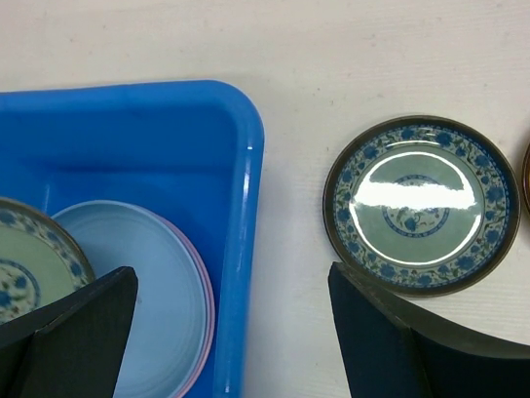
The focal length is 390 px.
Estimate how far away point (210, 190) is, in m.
0.378
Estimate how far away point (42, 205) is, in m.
0.428
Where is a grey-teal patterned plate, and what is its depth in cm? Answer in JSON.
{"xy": [422, 208], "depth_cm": 32.2}
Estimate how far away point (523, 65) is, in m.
0.317
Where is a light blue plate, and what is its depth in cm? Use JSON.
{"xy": [119, 234], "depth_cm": 35.9}
